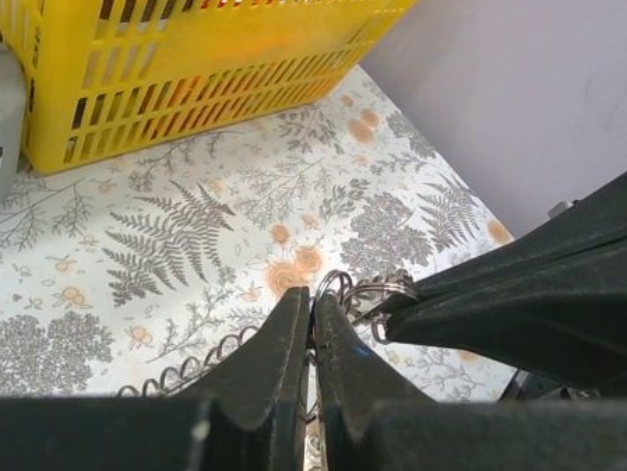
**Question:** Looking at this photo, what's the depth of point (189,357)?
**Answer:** 44.1 cm

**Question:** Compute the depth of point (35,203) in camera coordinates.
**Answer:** 44.7 cm

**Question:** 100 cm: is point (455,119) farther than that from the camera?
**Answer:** no

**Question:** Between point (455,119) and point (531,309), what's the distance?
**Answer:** 69.7 cm

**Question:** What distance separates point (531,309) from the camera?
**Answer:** 14.8 cm

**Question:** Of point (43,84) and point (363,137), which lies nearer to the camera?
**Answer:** point (43,84)

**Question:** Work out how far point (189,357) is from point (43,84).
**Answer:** 22.8 cm

